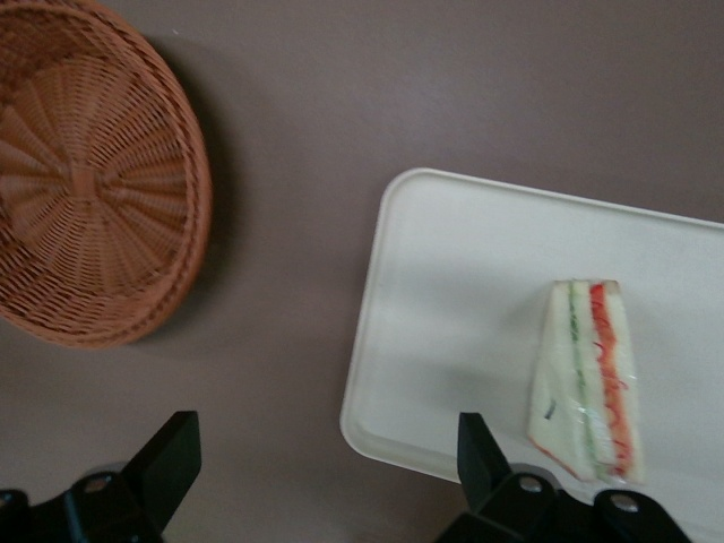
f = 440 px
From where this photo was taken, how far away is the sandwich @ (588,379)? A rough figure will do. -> roughly 31 centimeters
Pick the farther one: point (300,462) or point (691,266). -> point (300,462)
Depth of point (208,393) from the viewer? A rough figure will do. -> roughly 44 centimeters
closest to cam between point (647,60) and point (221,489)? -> point (647,60)
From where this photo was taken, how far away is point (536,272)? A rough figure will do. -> roughly 35 centimeters
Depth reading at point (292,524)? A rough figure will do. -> roughly 46 centimeters
